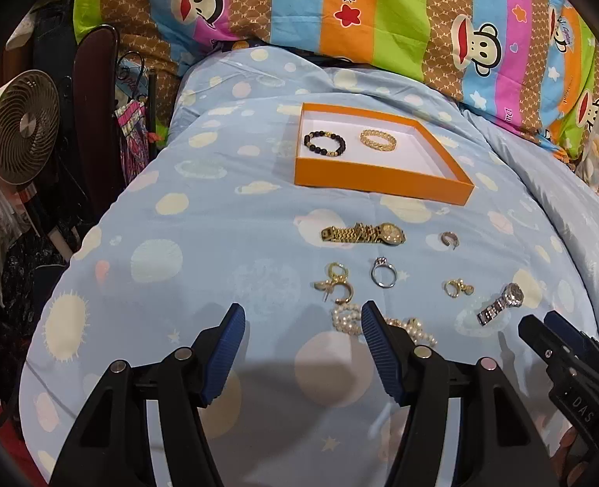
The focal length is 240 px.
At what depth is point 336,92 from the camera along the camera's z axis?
43.0 cm

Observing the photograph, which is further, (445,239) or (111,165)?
(111,165)

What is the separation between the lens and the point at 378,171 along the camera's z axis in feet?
0.707

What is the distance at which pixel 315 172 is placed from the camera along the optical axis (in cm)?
22.2

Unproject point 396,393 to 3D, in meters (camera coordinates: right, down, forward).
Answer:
(0.033, 0.051, 0.065)

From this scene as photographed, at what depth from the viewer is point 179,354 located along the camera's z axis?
7.3cm

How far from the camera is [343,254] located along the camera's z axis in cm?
18.1

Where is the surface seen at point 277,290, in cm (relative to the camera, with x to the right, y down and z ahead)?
(-1.5, 3.1, 15.9)

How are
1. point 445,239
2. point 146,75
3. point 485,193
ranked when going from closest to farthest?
point 445,239 → point 485,193 → point 146,75

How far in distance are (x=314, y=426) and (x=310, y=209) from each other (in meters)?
0.170

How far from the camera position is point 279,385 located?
117mm

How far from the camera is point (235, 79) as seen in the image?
1.591ft

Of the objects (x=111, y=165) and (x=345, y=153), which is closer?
(x=345, y=153)

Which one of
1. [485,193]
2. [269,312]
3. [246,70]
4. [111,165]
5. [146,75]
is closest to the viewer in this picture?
[269,312]

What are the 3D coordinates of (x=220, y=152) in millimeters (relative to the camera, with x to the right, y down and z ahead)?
(-101, -116, 279)

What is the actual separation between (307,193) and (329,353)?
0.485 ft

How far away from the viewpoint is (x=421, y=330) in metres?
0.139

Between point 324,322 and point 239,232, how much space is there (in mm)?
99

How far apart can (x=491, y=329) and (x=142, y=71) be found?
0.681 meters

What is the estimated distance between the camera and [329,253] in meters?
0.182

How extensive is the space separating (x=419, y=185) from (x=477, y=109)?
1.986 feet

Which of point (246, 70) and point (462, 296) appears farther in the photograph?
point (246, 70)

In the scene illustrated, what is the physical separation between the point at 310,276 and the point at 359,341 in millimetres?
57
